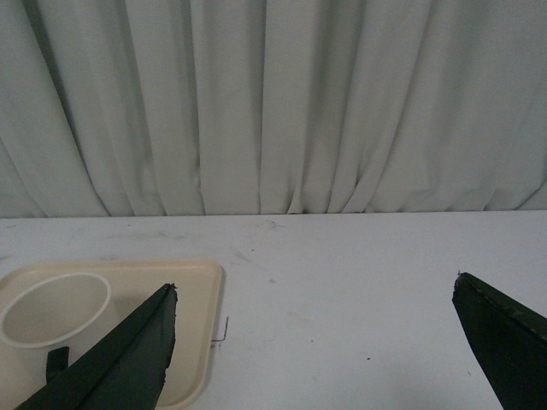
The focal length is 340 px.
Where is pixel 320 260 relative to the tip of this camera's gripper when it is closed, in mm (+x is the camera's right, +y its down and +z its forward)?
(62, 56, 418)

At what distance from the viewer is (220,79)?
475mm

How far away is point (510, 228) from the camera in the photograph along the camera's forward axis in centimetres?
59.1

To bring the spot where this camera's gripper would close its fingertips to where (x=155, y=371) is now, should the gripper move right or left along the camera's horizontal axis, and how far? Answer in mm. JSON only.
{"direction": "left", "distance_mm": 37}

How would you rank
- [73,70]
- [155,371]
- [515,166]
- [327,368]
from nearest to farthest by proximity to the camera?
[155,371], [327,368], [73,70], [515,166]

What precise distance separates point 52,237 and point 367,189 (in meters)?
0.545

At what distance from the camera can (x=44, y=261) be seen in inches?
20.59

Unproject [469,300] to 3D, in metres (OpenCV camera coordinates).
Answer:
(0.053, 0.025, 0.092)

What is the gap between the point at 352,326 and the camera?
0.411 metres

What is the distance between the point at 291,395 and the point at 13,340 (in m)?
0.264

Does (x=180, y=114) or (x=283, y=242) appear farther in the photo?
(x=283, y=242)

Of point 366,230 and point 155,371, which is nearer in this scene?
point 155,371

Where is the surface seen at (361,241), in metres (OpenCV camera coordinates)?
(0.144, 0.053, 0.561)

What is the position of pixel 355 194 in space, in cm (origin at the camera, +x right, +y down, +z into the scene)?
(14.4, -2.6, 59.7)

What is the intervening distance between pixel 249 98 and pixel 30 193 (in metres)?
0.418

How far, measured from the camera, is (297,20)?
1.400 feet

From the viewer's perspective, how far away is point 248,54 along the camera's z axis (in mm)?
463

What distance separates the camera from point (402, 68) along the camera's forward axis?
1.519 ft

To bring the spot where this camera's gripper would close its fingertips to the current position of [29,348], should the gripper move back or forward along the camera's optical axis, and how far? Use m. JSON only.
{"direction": "forward", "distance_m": 0.180}

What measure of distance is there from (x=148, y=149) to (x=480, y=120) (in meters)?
0.520

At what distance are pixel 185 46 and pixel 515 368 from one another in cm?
48.4

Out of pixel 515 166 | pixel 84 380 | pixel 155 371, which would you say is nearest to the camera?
pixel 84 380

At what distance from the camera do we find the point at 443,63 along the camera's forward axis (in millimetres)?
474

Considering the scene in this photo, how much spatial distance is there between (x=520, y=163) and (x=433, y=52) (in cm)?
26.2

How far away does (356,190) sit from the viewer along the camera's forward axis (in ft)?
1.937

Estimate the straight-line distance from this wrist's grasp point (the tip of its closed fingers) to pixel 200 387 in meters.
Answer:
0.294
